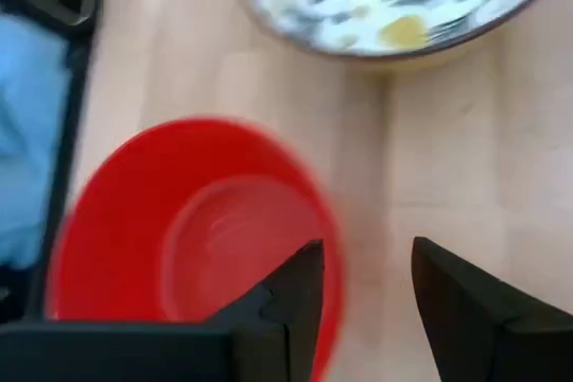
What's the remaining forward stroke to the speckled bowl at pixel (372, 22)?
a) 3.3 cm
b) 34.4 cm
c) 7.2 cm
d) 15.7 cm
c
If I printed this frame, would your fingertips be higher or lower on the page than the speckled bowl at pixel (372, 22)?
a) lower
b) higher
a
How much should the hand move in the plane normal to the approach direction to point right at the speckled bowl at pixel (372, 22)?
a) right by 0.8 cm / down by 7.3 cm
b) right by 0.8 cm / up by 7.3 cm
b
